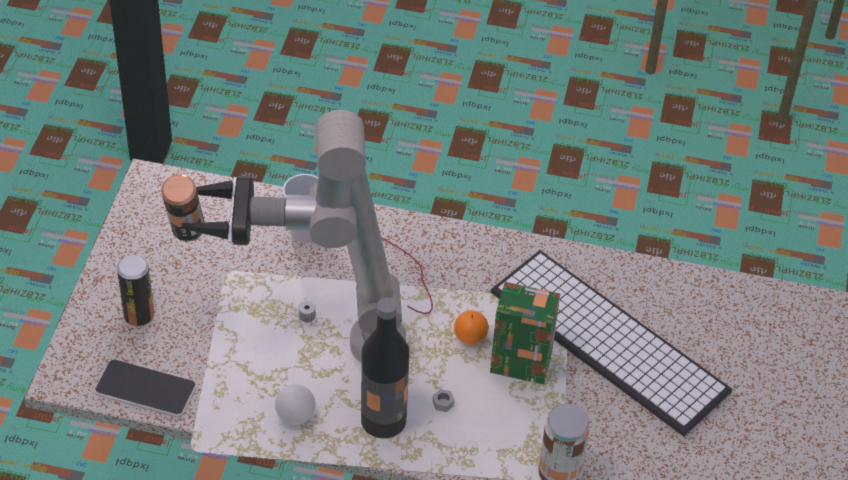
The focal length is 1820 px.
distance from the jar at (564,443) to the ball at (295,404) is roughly 45 cm
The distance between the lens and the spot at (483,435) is 299 cm.
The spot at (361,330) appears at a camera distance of 308 cm.
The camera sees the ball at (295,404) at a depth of 295 cm.
